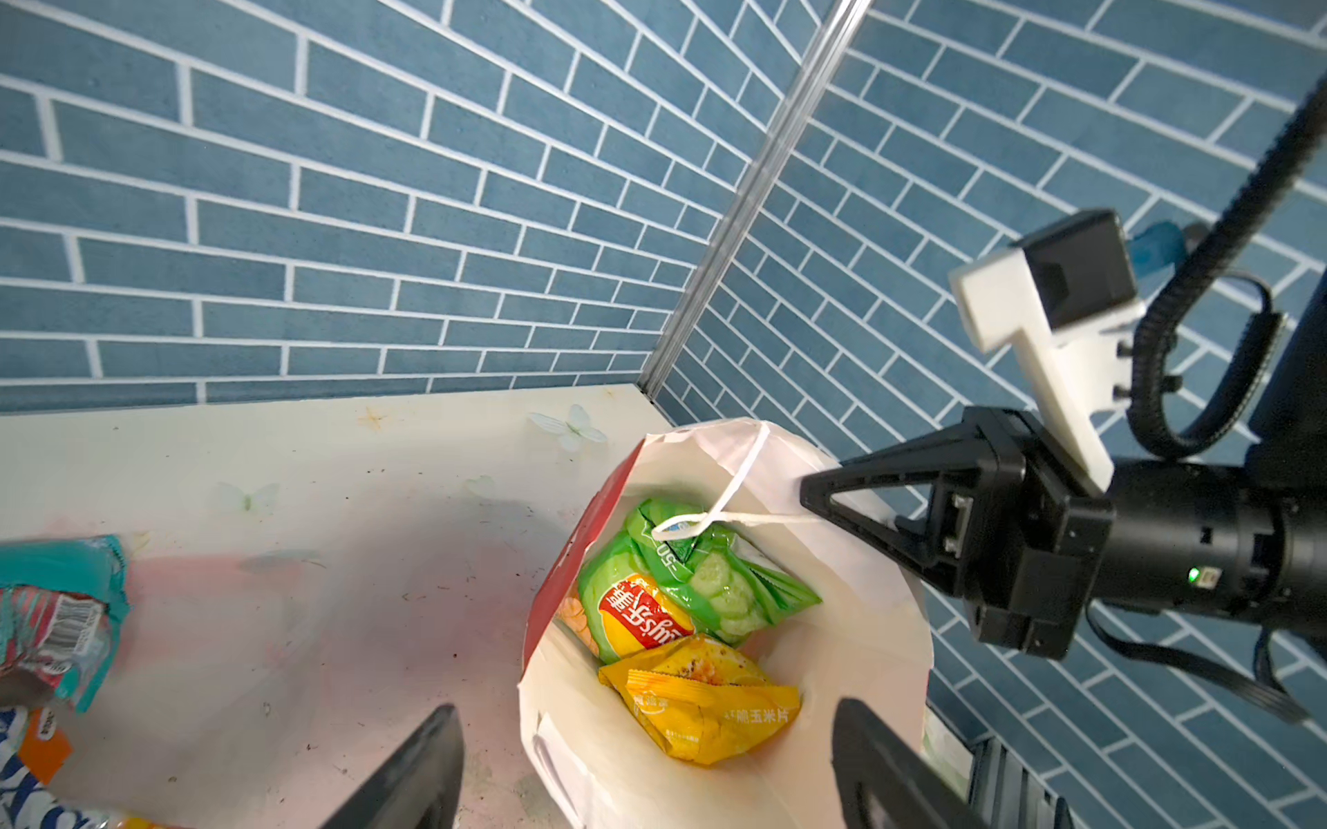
[request] Let's figure out how wide the yellow packet at column 702, row 700 is.
[reply] 7.9 centimeters
[request] Now find how far the large glossy green chip packet at column 661, row 591 is from the yellow packet at column 702, row 700.
[reply] 7.1 centimeters
